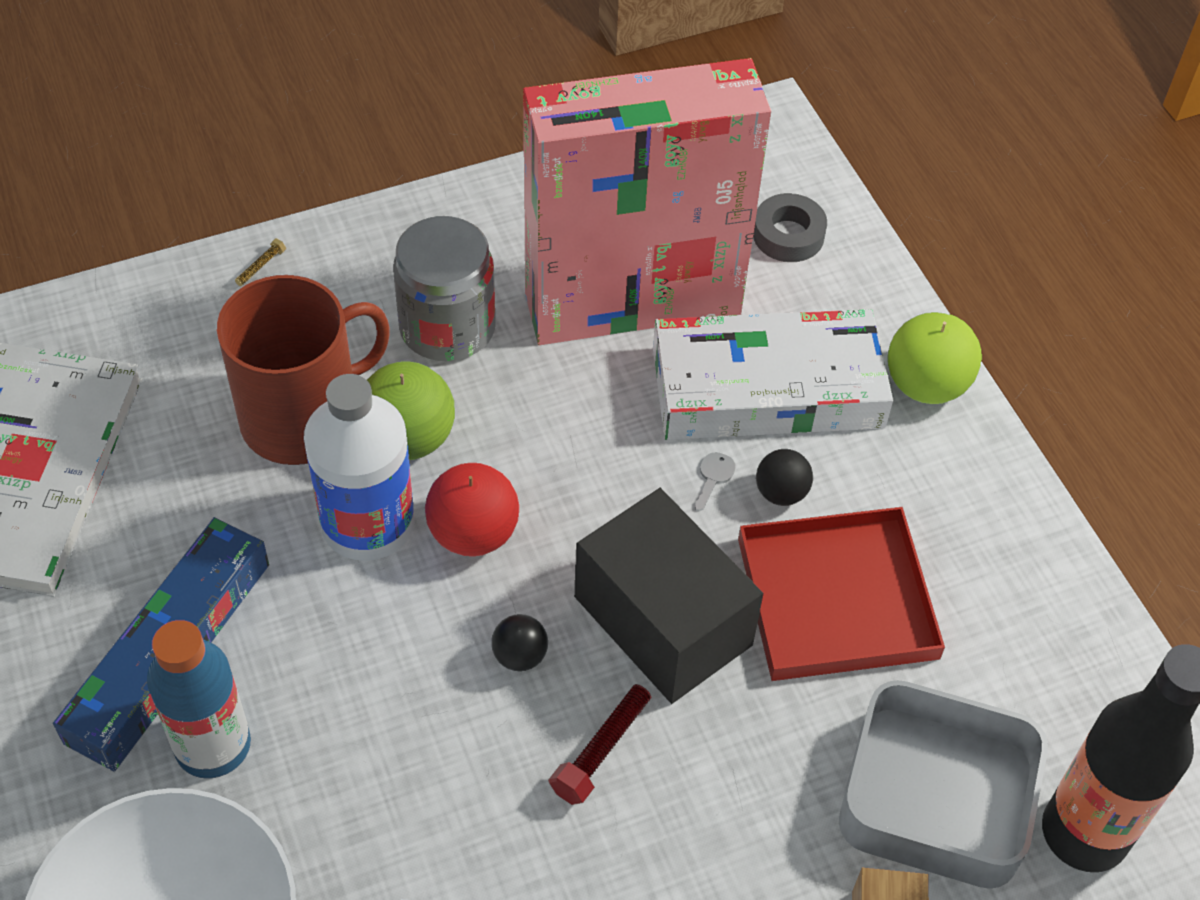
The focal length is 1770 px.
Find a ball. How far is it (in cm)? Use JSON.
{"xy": [519, 642], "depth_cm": 121.3}
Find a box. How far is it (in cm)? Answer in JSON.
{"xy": [666, 594], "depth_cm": 119.4}
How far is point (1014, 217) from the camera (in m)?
2.613
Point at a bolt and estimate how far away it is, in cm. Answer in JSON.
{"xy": [261, 261], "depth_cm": 144.0}
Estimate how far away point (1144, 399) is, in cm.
242.6
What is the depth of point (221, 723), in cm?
113.9
